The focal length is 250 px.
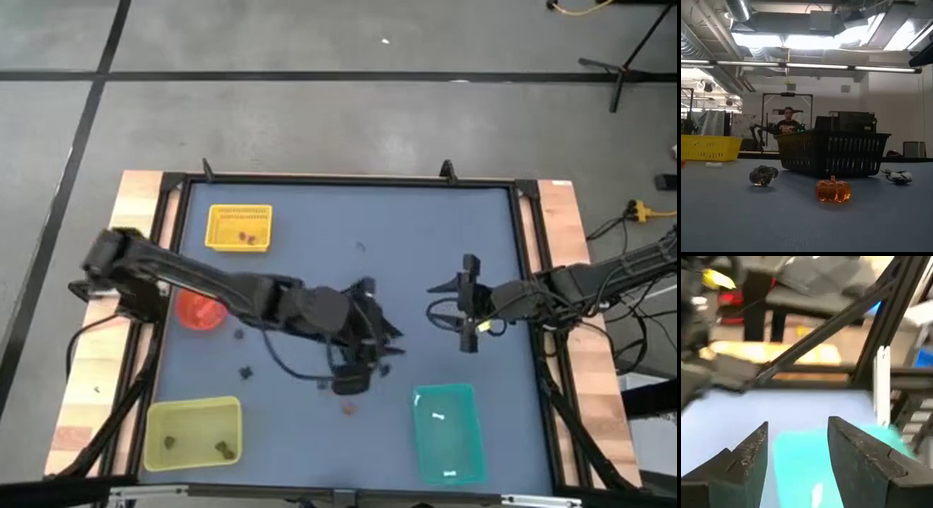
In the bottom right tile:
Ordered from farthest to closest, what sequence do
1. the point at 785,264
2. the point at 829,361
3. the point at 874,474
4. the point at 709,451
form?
the point at 785,264 → the point at 829,361 → the point at 709,451 → the point at 874,474

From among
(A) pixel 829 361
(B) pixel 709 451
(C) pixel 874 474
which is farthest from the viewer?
(A) pixel 829 361

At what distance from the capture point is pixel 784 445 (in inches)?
13.13

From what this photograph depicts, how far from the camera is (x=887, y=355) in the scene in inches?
19.26

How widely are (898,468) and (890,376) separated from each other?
0.541 meters

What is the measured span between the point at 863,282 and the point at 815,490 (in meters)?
0.751

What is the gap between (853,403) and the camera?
0.511 m

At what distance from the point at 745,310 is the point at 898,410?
524 mm

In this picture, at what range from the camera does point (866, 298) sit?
1.347 ft

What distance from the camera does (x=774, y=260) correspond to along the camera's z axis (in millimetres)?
718

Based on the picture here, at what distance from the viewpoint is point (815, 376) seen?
1.781 feet

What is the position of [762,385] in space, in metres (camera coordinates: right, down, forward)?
(-0.091, 0.008, 0.487)

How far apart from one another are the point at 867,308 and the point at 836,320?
5.2 cm

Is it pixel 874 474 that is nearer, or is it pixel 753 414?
pixel 874 474

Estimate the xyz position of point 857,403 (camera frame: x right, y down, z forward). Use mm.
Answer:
(99, 43, 513)

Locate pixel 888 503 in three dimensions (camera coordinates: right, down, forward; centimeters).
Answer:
(2.0, 3.0, 6.3)

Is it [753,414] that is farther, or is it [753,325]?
[753,325]

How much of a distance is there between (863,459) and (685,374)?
150 millimetres

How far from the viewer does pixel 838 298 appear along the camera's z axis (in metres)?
0.770

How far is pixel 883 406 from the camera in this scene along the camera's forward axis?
450 millimetres

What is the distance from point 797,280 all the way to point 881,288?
0.411 meters

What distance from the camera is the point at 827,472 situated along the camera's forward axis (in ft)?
1.141

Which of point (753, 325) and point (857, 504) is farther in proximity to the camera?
point (753, 325)
